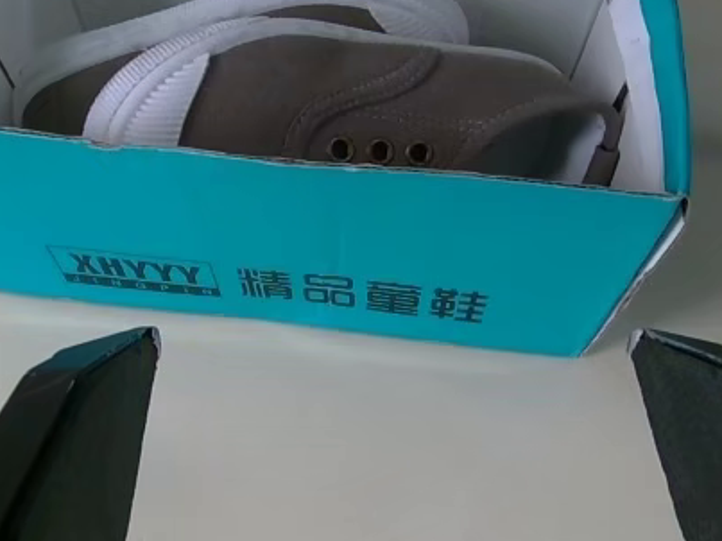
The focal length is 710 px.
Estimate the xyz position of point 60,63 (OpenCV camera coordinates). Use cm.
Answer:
(-10.4, -7.2, 24.5)

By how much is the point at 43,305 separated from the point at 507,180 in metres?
0.169

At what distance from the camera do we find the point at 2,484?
0.203 ft

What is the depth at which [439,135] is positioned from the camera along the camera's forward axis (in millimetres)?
218

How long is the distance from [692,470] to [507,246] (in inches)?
4.21

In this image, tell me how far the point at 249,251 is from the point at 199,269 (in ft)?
0.072

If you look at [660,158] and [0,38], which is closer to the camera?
[660,158]

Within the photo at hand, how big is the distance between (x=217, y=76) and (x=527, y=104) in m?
0.093

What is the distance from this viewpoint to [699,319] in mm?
250

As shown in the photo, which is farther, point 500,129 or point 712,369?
point 500,129

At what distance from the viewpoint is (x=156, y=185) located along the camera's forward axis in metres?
0.185

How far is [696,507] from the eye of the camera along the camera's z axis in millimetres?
86

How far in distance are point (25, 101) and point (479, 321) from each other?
0.173 meters

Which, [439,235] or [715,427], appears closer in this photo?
[715,427]

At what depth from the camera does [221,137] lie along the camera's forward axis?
0.210 meters

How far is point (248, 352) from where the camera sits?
0.238 metres

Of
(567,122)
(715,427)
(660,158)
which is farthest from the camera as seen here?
(567,122)

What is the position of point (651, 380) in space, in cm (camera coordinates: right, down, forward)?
(4.0, 1.5, 9.7)

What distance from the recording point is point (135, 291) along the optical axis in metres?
0.234

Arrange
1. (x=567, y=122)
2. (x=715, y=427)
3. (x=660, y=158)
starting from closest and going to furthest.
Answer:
(x=715, y=427), (x=660, y=158), (x=567, y=122)

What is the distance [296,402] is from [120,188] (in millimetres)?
87

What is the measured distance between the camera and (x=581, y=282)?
199 mm

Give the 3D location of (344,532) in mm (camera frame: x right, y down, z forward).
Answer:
(-5, 78, 206)
